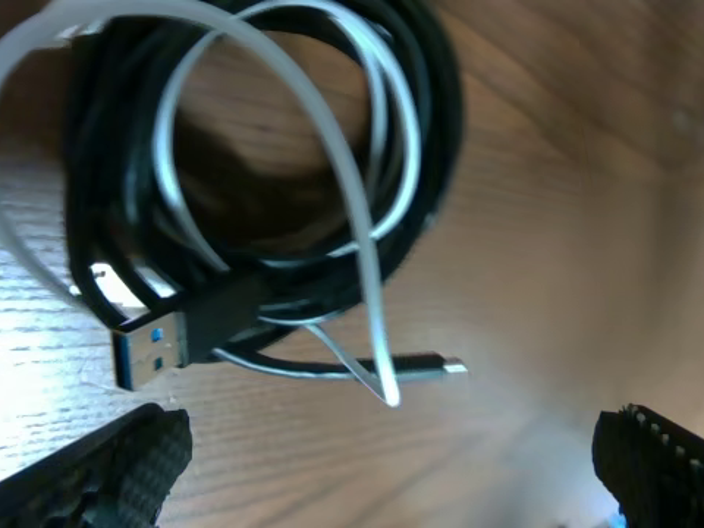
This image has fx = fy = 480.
### checking depth order, point (247, 408) or point (166, 129) nearer the camera?
point (166, 129)

### Given point (228, 204) and point (480, 279), return the one closer to the camera.
Point (228, 204) is the nearer one.

### How far is point (203, 263) beyond point (49, 496) as seen from the camera? Report lengths in centimeters.
Close to 5.7 centimeters.

### Distance of point (166, 316) from the lens? Report lengths in centimeters.
About 8.9 centimeters.

### dist point (203, 263) to point (166, 129)? Report lengths in centimeters.
The distance is about 3.3 centimeters.

### Please estimate how far point (228, 204) lies from point (49, 496). Report lengths in centimeters.
They're about 9.3 centimeters apart.

